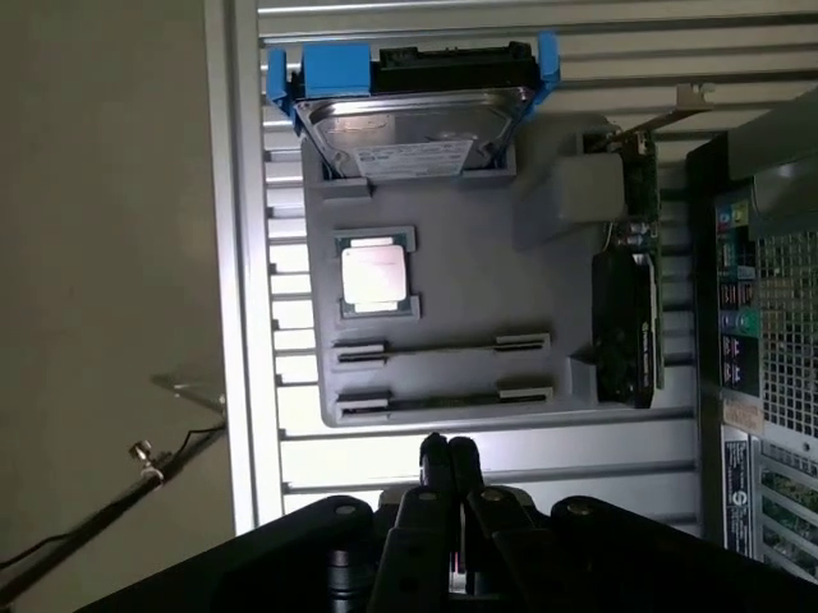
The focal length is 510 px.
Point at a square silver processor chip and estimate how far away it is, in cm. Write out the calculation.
Location: (373, 271)
Opposite edges: (371, 245), (376, 310)
Span in pixels = sqrt((376 - 371)^2 + (310 - 245)^2) = 65 px
True span: about 4.4 cm
Distance from the camera = focal length * true span / span in pixels = 510 * 4.4 / 65 = 34.5 cm
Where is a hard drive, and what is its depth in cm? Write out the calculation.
Location: (413, 114)
Opposite edges: (287, 114), (540, 103)
Span in pixels = sqrt((540 - 287)^2 + (114 - 103)^2) = 253 px
True span: about 11.0 cm
Distance from the camera = focal length * true span / span in pixels = 510 * 11.0 / 253 = 22.2 cm
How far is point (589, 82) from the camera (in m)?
0.356
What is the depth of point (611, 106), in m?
0.357
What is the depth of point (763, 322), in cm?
30.1
